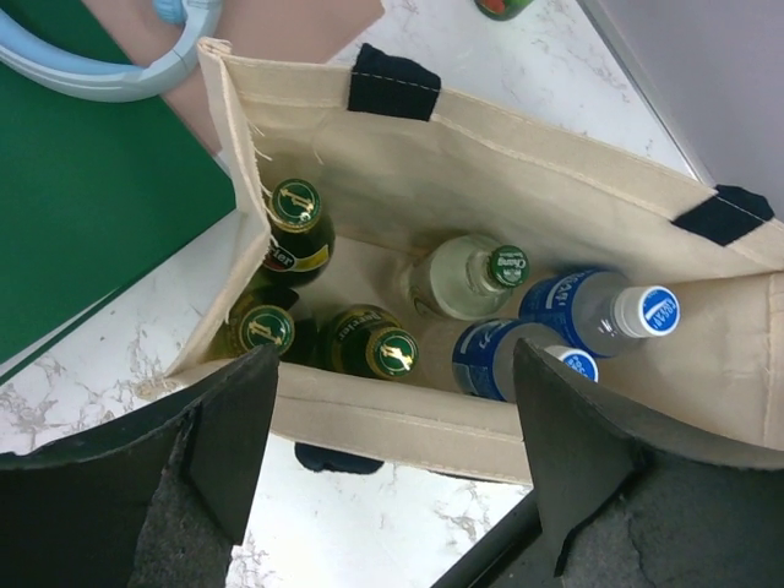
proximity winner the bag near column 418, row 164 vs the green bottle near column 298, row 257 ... The bag
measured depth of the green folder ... 37.3 cm
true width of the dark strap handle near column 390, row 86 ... 2.5 cm
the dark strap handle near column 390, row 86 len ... 3.6 cm
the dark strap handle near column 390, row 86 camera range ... 19.7 cm
